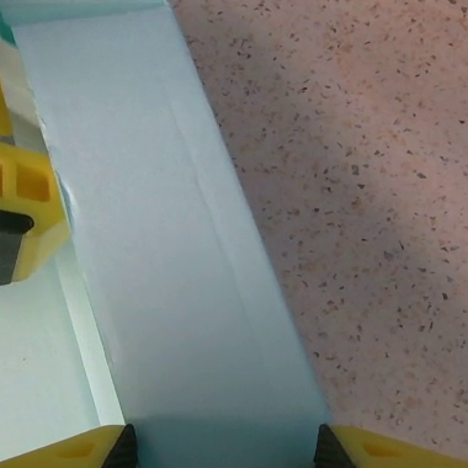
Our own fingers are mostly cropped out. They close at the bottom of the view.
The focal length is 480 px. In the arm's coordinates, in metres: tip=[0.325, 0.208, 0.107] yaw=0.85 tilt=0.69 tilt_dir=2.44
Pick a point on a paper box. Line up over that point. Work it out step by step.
Paper box: at (175, 254)
Going straight down, the gripper lands at: (227, 450)
Gap right in the picture ≈ -0.011 m
Gap up in the picture ≈ 0.040 m
Picture right, in the arm's axes = (cos(yaw), sin(yaw)) = (cos(0.85), sin(0.85)) = (0.660, 0.751)
Picture up, in the arm's axes = (-sin(yaw), cos(yaw)) = (-0.751, 0.660)
Move = gap right × picture right + gap up × picture up = -0.011 × (0.660, 0.751) + 0.040 × (-0.751, 0.660) = (-0.037, 0.018) m
New position = tip + move = (0.325, 0.208) + (-0.037, 0.018) = (0.288, 0.226) m
Length of the move = √((-0.037)² + 0.018²) = 0.041 m
Lined up before moving (within 0.02 m)? 0.041 ≥ 0.02, so no
